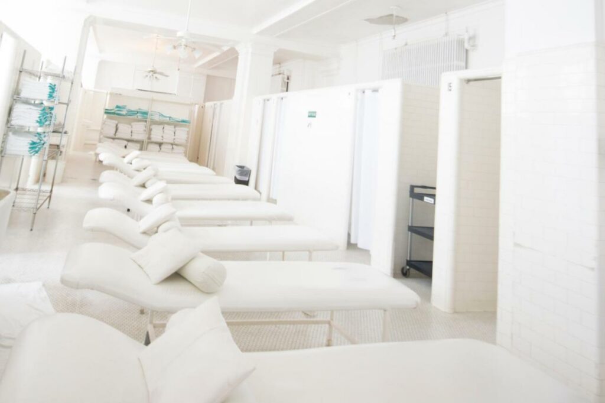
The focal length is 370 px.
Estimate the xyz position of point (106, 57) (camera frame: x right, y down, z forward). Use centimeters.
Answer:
(-617, -453, 1173)

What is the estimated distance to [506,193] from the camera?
7.35 feet

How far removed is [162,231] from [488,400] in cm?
191

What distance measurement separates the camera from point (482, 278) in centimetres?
300

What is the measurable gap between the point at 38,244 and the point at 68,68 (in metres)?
4.55

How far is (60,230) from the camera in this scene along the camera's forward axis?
12.8 feet

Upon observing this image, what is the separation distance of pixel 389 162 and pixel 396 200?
39 centimetres

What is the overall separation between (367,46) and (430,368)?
7.33 m

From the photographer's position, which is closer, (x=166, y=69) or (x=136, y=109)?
(x=136, y=109)

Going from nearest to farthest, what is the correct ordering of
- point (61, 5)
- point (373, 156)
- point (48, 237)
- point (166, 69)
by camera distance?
point (48, 237)
point (373, 156)
point (61, 5)
point (166, 69)

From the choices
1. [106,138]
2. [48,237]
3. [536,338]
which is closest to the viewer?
[536,338]

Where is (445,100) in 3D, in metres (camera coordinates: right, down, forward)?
(1.15, -0.81, 2.99)

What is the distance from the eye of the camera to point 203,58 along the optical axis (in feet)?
35.4

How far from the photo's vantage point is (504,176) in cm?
225

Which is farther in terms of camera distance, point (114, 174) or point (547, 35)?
point (114, 174)

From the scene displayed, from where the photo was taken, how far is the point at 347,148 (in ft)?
14.8

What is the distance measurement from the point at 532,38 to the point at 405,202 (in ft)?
6.49

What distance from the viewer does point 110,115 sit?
891 cm

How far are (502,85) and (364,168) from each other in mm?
2153

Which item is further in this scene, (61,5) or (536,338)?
(61,5)

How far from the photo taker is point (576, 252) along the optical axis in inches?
73.3

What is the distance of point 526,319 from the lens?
6.82 feet

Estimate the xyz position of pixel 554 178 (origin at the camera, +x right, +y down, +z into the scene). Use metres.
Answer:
(1.34, -0.12, 1.97)
